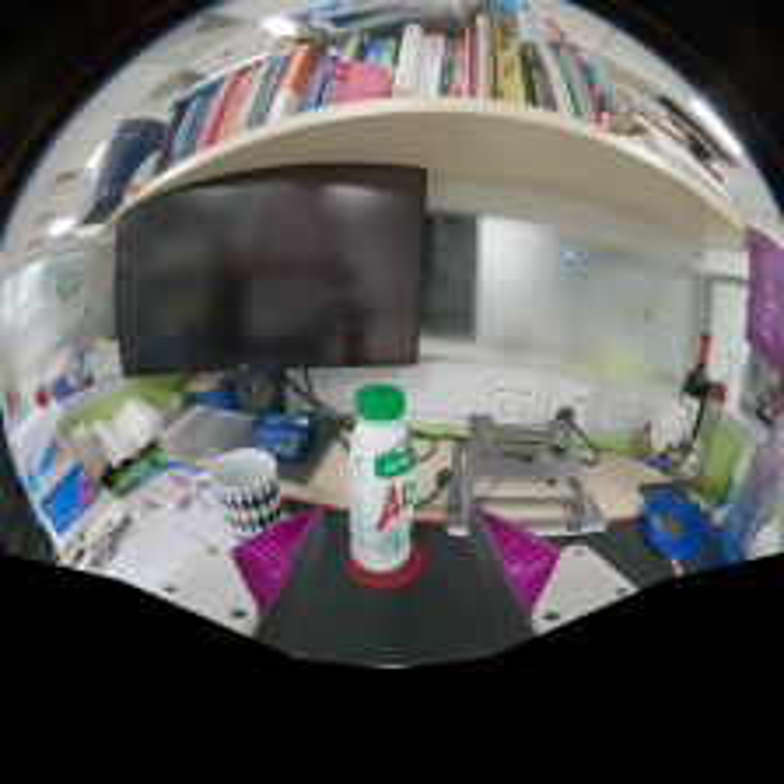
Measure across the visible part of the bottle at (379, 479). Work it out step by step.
Real size ≈ 5.6 cm
Endpoints: (351, 479), (414, 479)
Size in the image = 414 − 351 = 63 px
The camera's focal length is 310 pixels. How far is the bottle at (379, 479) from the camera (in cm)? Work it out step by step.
Distance from the camera = focal length × real size / size in the image = 310 × 5.6 / 63 = 27.6 cm
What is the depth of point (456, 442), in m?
0.566
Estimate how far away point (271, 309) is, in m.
0.429
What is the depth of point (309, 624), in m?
0.221
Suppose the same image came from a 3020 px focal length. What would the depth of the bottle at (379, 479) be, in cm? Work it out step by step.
Distance from the camera = focal length × real size / size in the image = 3020 × 5.6 / 63 = 268.4 cm
